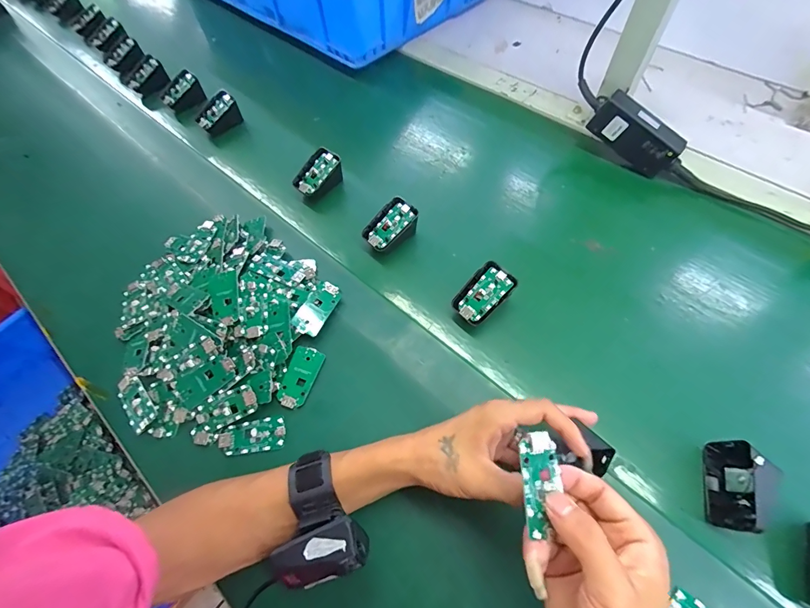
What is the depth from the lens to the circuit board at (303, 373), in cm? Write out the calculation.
Edge pixels: (313, 348), (284, 407)
Real size across the view ≈ 6.9 cm
Size in pixels = √((313 - 284)² + (407 - 348)²) = 66 px
Focal length ≈ 380 px
Depth = focal length × real size / size in pixels = 380 × 6.9 / 66 = 39.7 cm
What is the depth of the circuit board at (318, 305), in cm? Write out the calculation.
Edge pixels: (331, 283), (298, 335)
Real size across the view ≈ 6.9 cm
Size in pixels = √((331 - 298)² + (335 - 283)²) = 62 px
Depth = focal length × real size / size in pixels = 380 × 6.9 / 62 = 42.3 cm
